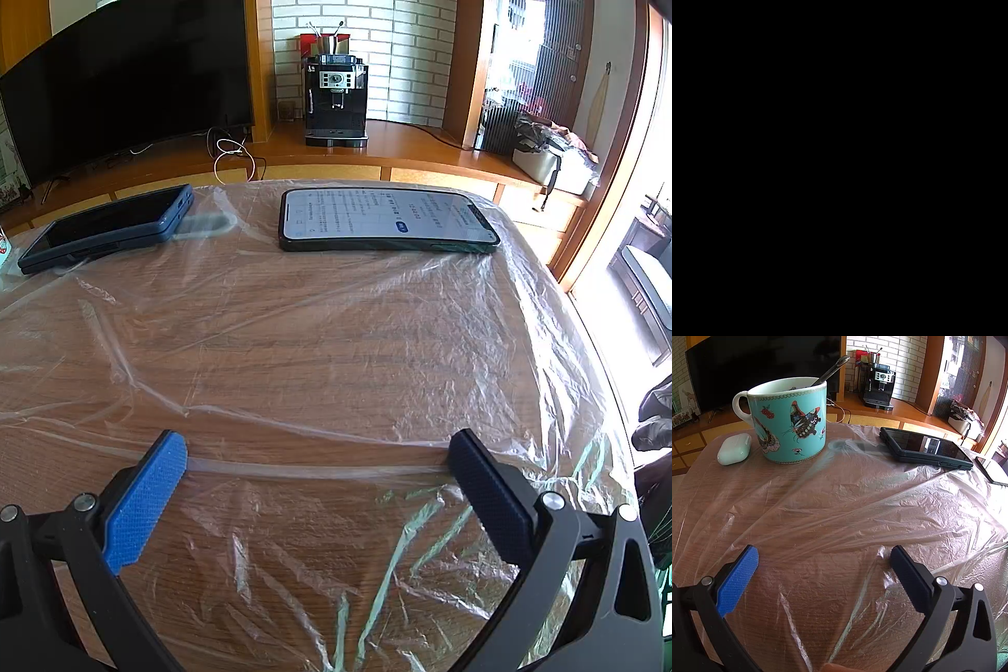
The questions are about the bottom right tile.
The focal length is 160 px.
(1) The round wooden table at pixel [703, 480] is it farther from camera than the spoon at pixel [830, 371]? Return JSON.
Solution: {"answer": true}
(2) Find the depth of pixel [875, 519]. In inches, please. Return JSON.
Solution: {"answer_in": 5.3}
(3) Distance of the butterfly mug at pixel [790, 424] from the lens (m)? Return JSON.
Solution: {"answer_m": 0.134}
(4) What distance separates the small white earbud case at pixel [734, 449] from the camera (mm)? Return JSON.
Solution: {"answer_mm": 158}
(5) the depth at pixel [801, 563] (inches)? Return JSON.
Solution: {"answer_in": 4.2}
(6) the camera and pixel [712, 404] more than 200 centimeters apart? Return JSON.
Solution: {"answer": false}
